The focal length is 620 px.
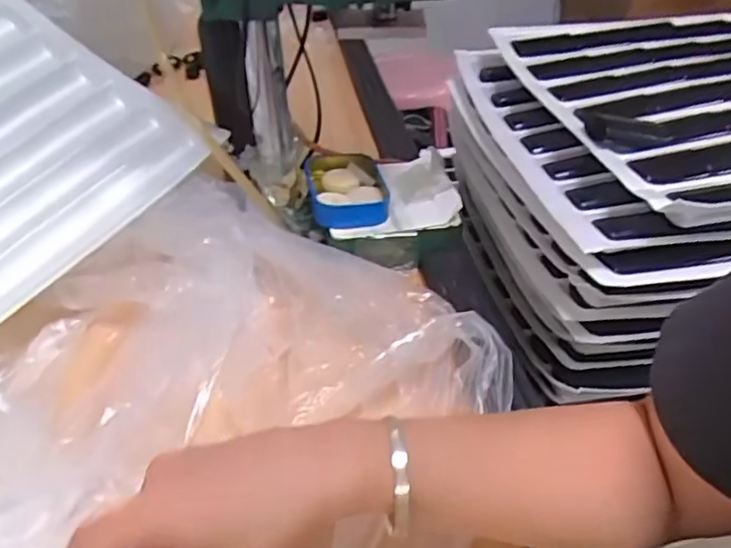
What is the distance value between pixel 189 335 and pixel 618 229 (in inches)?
12.31

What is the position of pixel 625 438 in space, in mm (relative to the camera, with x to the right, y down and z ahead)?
(141, 89, 337)

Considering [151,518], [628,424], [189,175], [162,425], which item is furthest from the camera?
[189,175]

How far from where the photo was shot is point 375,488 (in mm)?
286

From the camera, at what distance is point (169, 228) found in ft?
1.631

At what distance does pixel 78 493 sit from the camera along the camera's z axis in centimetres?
38.3

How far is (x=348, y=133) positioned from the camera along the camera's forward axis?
3.605 feet

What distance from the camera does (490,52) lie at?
0.636 meters

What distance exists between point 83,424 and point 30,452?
3.5 centimetres

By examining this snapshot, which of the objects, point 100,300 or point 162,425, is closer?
point 162,425

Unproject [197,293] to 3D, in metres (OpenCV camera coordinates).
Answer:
(-0.129, 0.015, 0.479)

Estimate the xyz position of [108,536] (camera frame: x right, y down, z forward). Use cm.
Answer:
(-11.2, 11.4, 27.1)

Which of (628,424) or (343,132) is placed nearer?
(628,424)

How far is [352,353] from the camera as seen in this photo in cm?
44.9

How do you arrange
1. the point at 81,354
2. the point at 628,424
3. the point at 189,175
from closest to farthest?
1. the point at 628,424
2. the point at 81,354
3. the point at 189,175

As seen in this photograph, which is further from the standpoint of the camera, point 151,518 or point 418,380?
point 418,380

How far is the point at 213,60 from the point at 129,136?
0.115m

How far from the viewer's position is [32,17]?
2.011 feet

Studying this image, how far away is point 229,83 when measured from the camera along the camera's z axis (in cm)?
53.4

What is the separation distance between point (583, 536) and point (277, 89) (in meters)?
0.399

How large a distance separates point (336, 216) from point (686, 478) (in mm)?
326

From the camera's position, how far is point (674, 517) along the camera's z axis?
1.095 ft

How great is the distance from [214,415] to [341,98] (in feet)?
2.366
